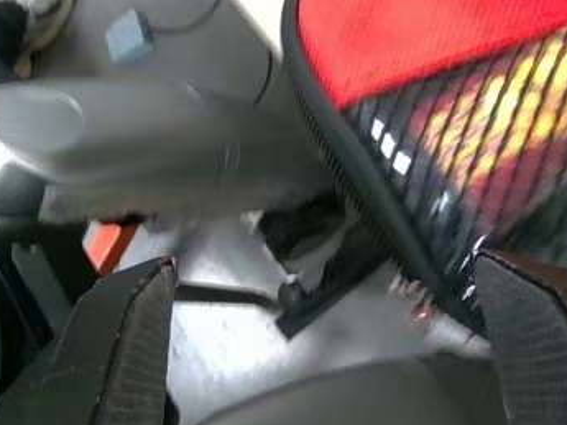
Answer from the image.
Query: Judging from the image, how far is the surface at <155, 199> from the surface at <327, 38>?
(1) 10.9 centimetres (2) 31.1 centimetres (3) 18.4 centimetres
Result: 2
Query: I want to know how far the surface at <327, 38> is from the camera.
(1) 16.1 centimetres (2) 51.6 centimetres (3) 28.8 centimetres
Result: 1
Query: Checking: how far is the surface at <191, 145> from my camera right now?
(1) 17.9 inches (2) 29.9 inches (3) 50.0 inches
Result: 1
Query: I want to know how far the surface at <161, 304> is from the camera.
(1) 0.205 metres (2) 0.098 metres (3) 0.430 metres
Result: 2
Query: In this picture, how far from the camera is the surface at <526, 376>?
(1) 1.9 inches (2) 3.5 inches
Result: 2
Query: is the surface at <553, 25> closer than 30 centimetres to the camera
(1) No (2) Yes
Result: 2
